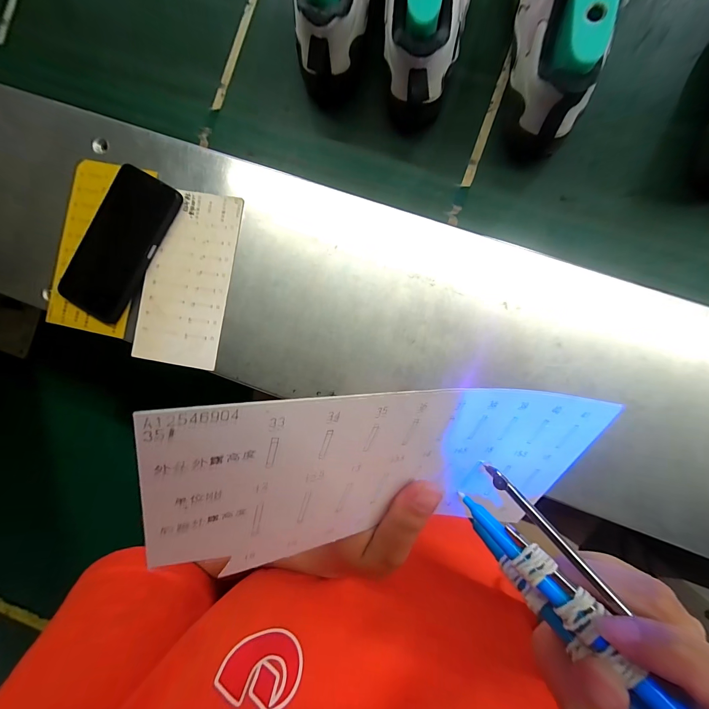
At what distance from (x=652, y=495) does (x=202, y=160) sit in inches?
23.04

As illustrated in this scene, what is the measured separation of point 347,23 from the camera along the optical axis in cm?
30.5

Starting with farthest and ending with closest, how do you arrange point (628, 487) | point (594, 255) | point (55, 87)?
1. point (55, 87)
2. point (594, 255)
3. point (628, 487)

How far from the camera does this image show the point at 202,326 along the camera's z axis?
0.359 m

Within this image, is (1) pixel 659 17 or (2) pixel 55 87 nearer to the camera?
(1) pixel 659 17

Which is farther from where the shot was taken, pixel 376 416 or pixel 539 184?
pixel 539 184

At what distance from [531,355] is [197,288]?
368mm

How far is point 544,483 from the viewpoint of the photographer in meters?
0.178

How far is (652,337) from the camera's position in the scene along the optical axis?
327 millimetres

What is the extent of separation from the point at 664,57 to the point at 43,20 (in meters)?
0.755

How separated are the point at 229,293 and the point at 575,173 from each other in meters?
0.408

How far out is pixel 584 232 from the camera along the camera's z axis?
1.178ft

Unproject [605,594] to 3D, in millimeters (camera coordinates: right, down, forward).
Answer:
(97, 93, 124)

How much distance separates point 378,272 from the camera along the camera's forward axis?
34.5 centimetres

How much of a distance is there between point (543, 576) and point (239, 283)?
1.144 ft

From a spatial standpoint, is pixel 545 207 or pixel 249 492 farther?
pixel 545 207

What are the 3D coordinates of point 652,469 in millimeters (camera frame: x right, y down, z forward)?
(295, 114, 318)

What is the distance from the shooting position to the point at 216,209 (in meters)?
0.359

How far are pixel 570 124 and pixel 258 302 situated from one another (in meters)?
0.362

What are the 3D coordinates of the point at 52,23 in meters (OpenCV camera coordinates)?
(-0.393, -0.430, 0.418)

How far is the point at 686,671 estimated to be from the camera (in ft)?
0.334

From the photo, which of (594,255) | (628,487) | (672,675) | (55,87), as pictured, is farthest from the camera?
(55,87)

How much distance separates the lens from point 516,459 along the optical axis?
16.5 cm
